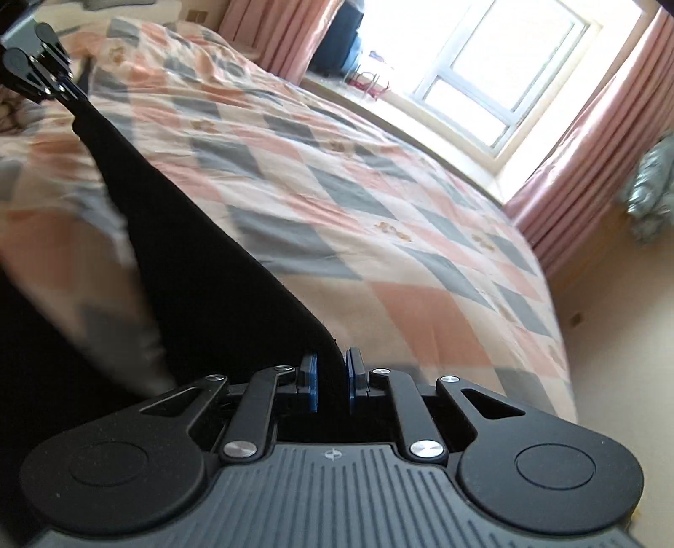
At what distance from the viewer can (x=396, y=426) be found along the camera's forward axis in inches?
2.58

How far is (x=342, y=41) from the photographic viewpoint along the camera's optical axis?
5.686ft

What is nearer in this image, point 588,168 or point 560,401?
point 560,401

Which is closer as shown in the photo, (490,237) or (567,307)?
(490,237)

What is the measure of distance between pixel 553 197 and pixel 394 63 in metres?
1.687

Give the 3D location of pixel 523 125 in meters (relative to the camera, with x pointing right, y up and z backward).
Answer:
(1.526, 1.226, -1.932)

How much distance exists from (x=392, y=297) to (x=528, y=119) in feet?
8.038

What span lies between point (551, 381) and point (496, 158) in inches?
90.88

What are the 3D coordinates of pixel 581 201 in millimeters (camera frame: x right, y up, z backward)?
(1325, 416, -1231)

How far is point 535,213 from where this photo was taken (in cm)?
140.7

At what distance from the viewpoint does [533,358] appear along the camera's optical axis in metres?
0.471

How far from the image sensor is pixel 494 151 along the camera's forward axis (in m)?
2.236

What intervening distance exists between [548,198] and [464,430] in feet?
5.722

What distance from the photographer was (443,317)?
43.1 centimetres

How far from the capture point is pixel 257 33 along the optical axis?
145.4cm

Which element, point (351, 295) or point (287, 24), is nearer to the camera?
point (351, 295)

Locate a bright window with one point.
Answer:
(501, 71)

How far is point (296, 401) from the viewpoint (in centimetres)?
9.1
